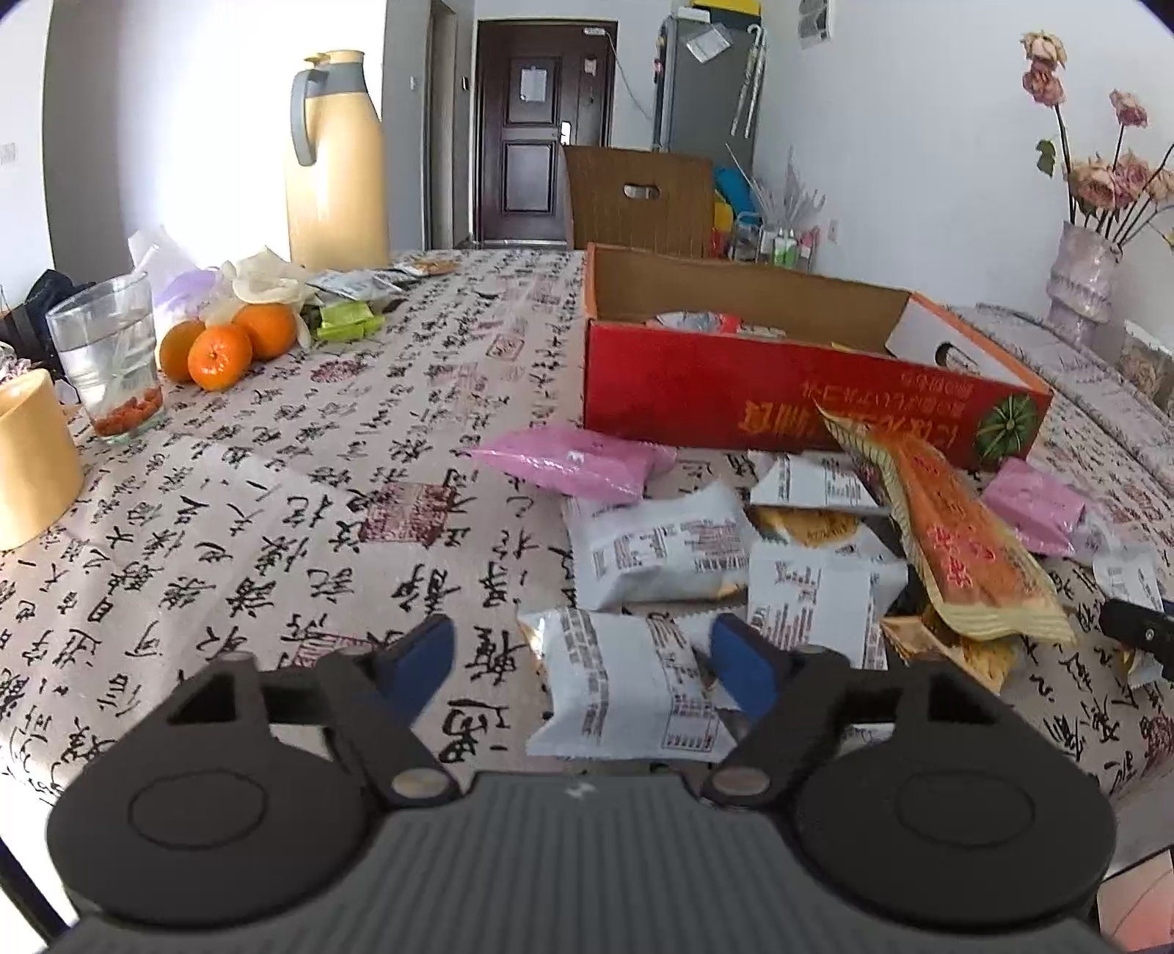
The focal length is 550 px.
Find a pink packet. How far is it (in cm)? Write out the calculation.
Pixel: (577, 461)
Opposite edges: (487, 442), (648, 477)
Size in the image = sqrt((648 - 487)^2 + (477 - 442)^2) = 165 px
True size: about 7.0 cm
Depth = focal length * true size / size in the image = 550 * 7.0 / 165 = 23.3 cm
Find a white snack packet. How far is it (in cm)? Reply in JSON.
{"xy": [621, 677], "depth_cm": 13.9}
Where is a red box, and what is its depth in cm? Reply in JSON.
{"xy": [687, 389], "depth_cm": 28.4}
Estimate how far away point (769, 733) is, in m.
0.069
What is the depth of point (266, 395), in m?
0.344
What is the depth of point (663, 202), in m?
1.198
